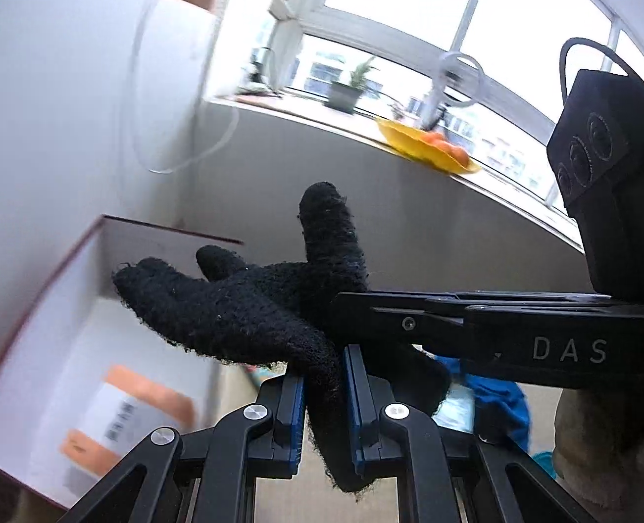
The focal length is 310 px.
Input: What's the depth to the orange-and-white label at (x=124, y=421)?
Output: 21.5 centimetres
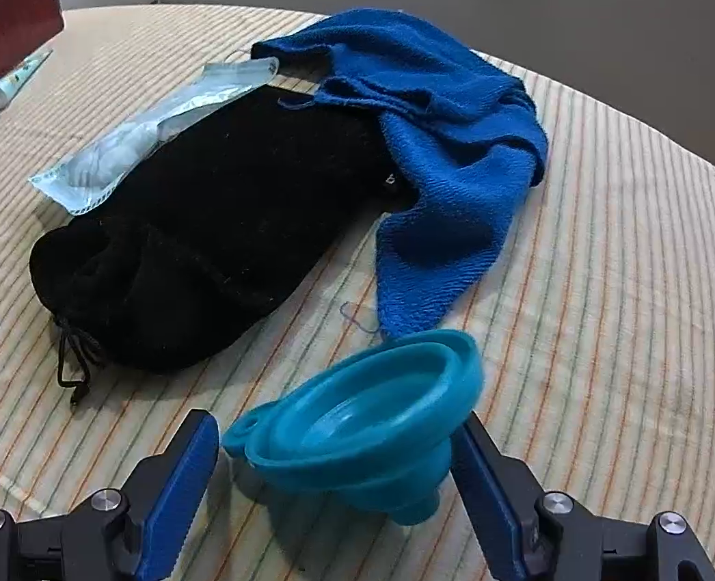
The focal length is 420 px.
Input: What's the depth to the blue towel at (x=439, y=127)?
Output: 18.0 centimetres
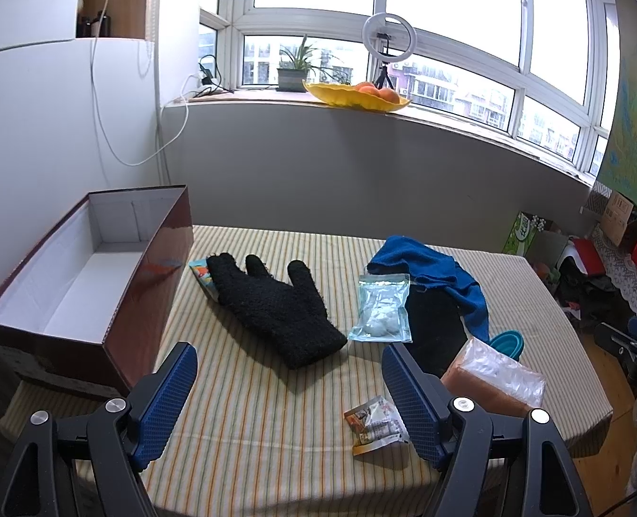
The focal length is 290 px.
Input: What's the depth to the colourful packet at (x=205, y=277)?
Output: 36.4 centimetres
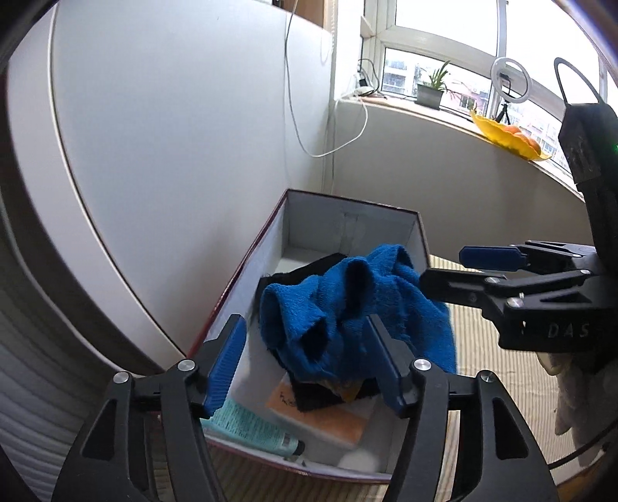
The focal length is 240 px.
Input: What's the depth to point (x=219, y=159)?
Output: 26.4 centimetres
